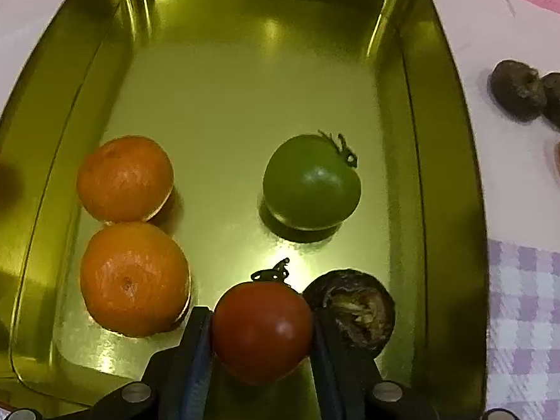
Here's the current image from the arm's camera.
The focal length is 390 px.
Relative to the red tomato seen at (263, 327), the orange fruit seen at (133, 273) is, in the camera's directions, 4.2cm left, 1.2cm up and 1.7cm forward.
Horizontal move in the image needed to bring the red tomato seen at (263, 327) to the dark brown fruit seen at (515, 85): right.
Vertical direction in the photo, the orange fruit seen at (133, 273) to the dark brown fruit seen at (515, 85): up.
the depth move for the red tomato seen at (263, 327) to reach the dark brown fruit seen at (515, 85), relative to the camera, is farther
